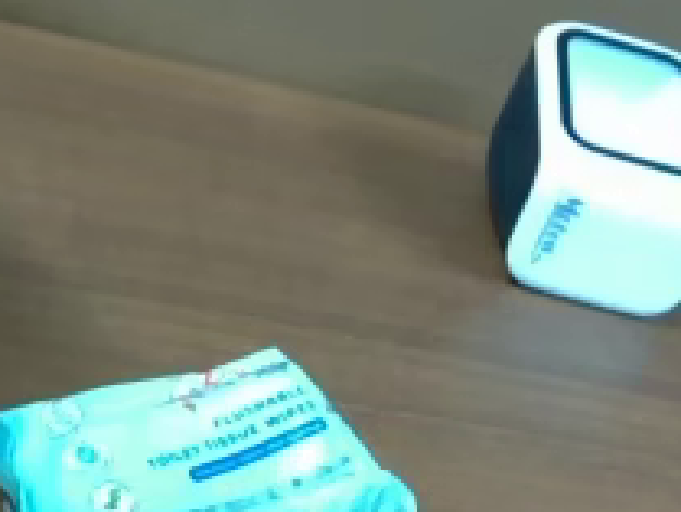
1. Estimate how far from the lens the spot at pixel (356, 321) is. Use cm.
44.7 cm
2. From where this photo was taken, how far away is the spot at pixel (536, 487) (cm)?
39.7 cm
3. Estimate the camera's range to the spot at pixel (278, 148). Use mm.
555 mm
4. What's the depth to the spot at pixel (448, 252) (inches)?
20.6 in
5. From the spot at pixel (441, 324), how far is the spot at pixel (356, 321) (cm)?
4.2 cm
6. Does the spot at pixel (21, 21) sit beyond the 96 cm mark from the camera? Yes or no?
no
